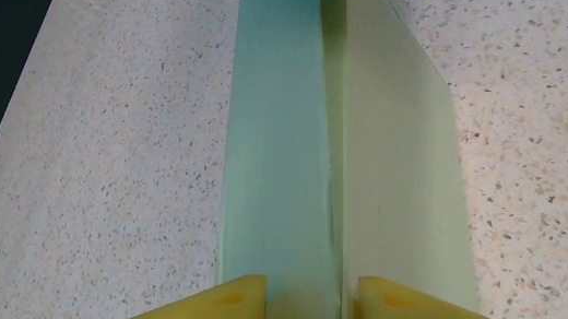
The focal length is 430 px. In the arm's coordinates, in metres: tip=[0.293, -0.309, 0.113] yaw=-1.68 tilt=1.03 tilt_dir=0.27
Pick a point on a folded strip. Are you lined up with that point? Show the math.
Folded strip: at (287, 156)
Going straight down, the gripper lands at: (313, 299)
Gap right in the image: about -0.003 m
Gap up in the image: about 0.032 m
Image right, in the arm's axes = (cos(yaw), sin(yaw)) = (cos(-1.68), sin(-1.68)) = (-0.109, -0.994)
Image up, in the arm's axes = (-sin(yaw), cos(yaw)) = (0.994, -0.109)
Move = gap right * image right + gap up * image up = -0.003 * (-0.109, -0.994) + 0.032 * (0.994, -0.109) = (0.032, -0.001) m
New position = tip + move = (0.293, -0.309) + (0.032, -0.001) = (0.325, -0.310) m
Length of the move = sqrt(0.032^2 + (-0.001)^2) = 0.032 m
Lined up (within 0.02 m)? 0.032 >= 0.02, so no
